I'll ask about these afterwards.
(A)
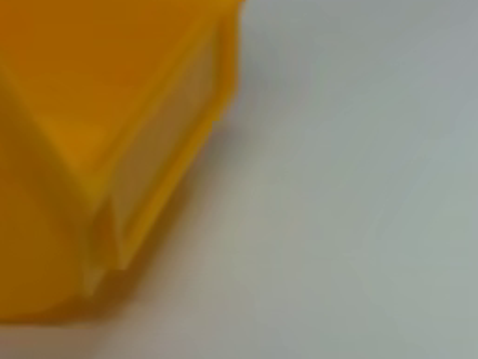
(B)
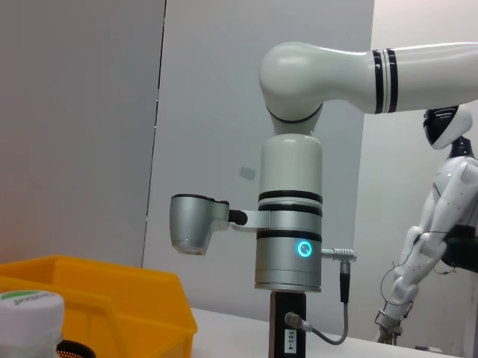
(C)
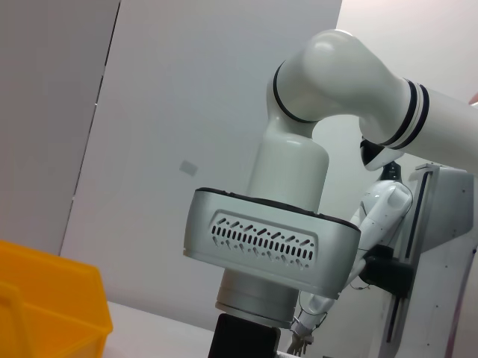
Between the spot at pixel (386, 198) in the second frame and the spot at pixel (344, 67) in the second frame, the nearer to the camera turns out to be the spot at pixel (344, 67) in the second frame.
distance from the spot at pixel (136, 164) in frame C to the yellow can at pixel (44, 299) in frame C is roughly 0.362 m
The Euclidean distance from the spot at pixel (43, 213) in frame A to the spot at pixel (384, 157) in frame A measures 0.156 m.
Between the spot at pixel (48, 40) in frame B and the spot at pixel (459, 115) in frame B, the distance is 1.741 m.
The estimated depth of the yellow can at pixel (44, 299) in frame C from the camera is 0.520 m.
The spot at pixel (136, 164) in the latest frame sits 0.840 m from the camera.
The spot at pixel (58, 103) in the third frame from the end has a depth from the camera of 0.411 m.
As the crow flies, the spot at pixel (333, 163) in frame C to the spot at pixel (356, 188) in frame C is 0.188 m.
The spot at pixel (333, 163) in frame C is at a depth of 2.558 m.
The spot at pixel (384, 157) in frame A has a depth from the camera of 0.403 m.
